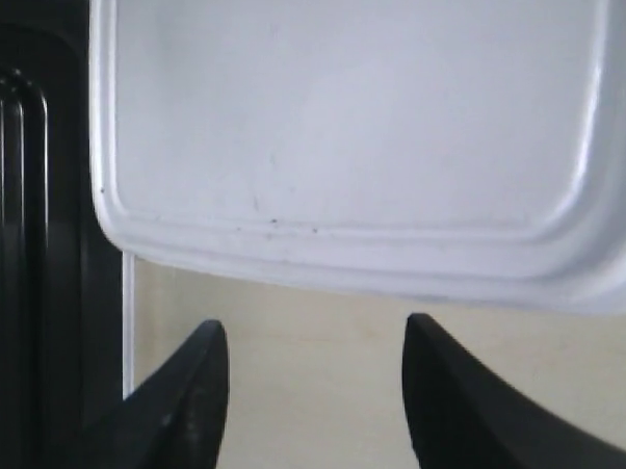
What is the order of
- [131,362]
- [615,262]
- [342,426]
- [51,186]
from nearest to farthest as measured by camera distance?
[615,262]
[342,426]
[51,186]
[131,362]

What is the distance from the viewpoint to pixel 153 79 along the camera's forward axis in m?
0.18

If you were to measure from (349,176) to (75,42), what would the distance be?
0.609 ft

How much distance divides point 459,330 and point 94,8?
7.08 inches

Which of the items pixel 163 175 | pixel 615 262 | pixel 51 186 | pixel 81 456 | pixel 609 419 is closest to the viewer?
pixel 81 456

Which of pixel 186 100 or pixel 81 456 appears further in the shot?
pixel 186 100

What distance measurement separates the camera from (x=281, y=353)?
22.6 centimetres

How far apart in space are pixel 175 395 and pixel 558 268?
74mm

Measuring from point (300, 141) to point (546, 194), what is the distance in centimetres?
6.3

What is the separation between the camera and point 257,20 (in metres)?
0.14

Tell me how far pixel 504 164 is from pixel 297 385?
14.6 cm

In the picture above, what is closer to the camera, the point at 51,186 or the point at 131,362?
the point at 51,186

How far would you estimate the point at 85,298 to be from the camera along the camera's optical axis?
0.856 feet

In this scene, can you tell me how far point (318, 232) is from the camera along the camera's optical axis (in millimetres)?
134

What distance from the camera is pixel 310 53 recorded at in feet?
0.44

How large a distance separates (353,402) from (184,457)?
0.13m

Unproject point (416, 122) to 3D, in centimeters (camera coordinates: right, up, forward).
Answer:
(2.4, 2.6, 11.7)

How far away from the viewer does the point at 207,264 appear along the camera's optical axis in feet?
0.52

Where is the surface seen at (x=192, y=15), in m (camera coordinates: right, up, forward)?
(-0.038, 0.070, 0.162)

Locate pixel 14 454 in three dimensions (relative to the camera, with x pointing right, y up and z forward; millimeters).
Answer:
(-144, -106, 253)

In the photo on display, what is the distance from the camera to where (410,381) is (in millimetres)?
113

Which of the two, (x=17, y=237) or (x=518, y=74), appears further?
(x=17, y=237)

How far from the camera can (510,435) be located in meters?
0.07
